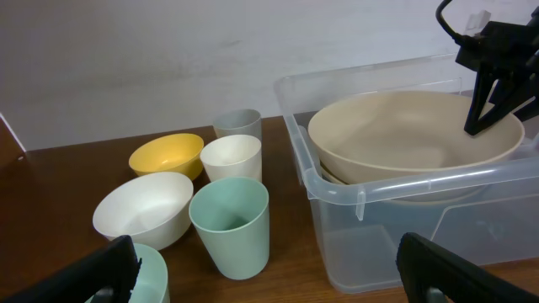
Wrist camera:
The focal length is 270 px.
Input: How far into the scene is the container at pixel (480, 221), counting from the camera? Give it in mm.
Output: 202
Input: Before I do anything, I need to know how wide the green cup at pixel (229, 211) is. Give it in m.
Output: 0.063
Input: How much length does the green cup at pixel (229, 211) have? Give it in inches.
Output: 3.8
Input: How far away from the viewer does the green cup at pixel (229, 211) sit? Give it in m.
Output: 0.297
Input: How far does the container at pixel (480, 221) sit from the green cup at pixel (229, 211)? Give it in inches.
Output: 8.8
